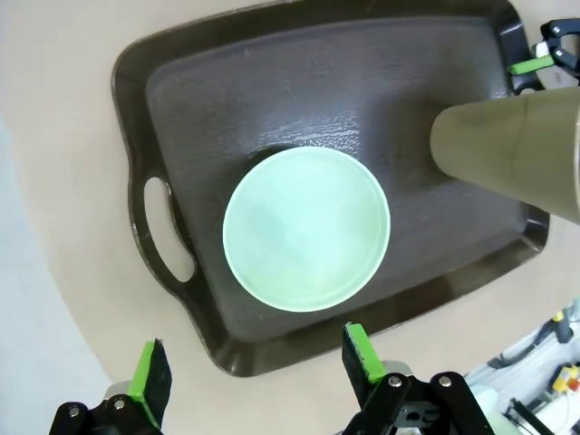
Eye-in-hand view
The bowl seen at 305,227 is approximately one hundred fifteen millimetres in width.
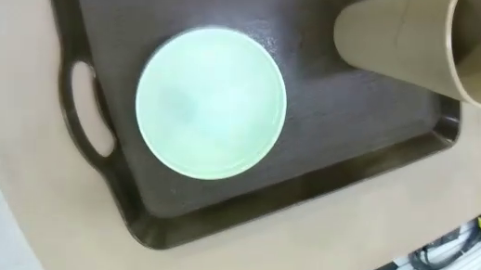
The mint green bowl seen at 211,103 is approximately one hundred fifteen millimetres in width.
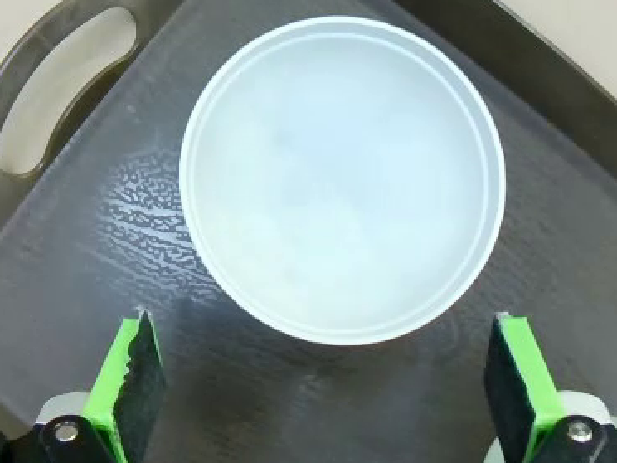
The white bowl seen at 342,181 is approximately one hundred thirteen millimetres in width.
